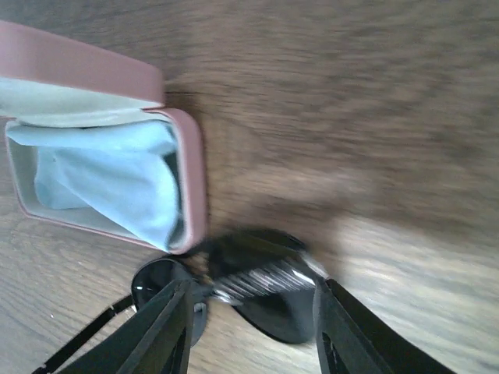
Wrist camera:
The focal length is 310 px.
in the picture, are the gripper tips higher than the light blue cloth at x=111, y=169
no
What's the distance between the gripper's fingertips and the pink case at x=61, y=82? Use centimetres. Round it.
9 cm
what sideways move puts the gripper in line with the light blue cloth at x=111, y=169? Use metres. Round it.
0.08 m left
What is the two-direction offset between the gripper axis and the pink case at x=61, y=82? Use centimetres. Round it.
6 cm left and 6 cm up
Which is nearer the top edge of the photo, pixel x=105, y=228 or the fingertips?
pixel x=105, y=228
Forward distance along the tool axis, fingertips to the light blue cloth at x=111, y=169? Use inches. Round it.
3 in
